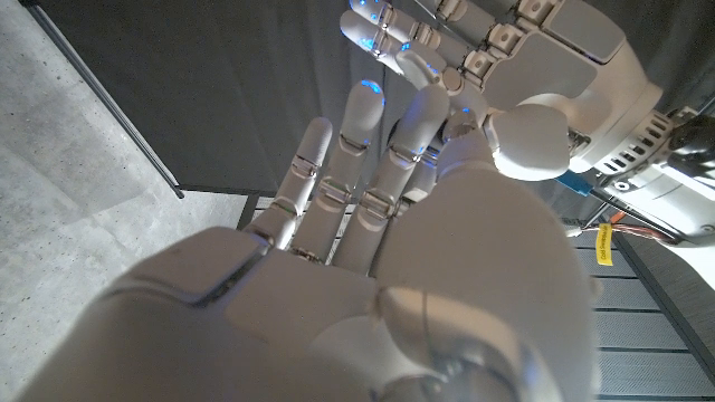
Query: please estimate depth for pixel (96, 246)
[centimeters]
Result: 76.1 cm
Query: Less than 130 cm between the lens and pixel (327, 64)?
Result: yep
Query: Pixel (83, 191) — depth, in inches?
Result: 28.1 in
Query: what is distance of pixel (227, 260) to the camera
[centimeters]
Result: 6.4 cm
